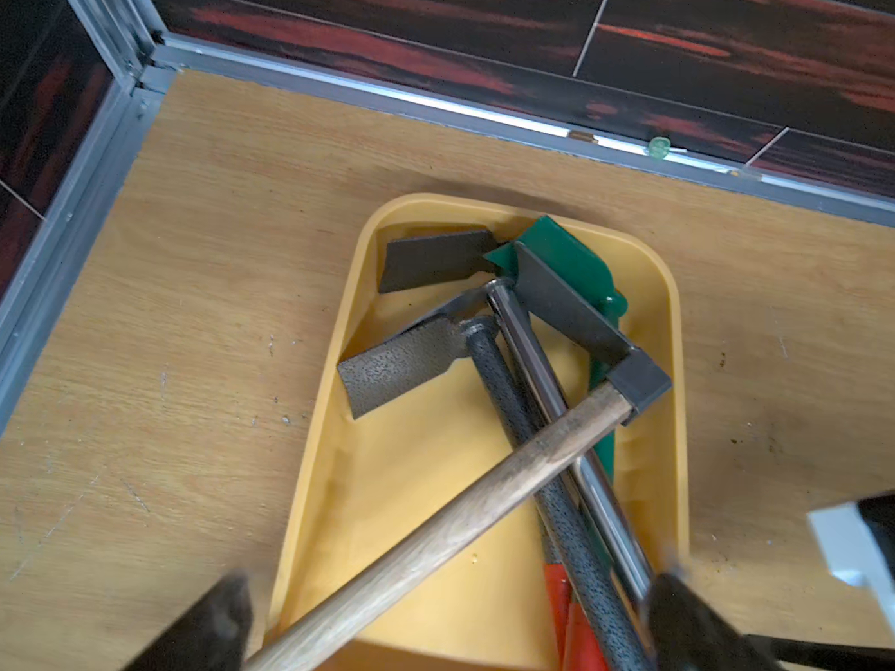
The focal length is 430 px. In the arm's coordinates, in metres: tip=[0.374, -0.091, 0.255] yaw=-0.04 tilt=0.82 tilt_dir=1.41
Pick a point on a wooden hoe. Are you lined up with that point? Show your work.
Wooden hoe: pixel (428, 545)
Spot straight below the gripper: (403, 550)
Error right in the picture: about 0.013 m
Error up in the picture: about 0.003 m
Picture right, in the arm's axes = (cos(yaw), sin(yaw)) = (cos(-0.04), sin(-0.04)) = (0.999, -0.040)
Picture up, in the arm's axes = (-sin(yaw), cos(yaw)) = (0.040, 0.999)
Move = error right * picture right + error up * picture up = 0.013 * (0.999, -0.040) + 0.003 * (0.040, 0.999) = (0.013, 0.002) m
New position = tip + move = (0.374, -0.091) + (0.013, 0.002) = (0.387, -0.089) m
Distance to move = sqrt(0.013^2 + 0.002^2) = 0.013 m
Lined up (within 0.02 m)? 0.013 < 0.02, so yes
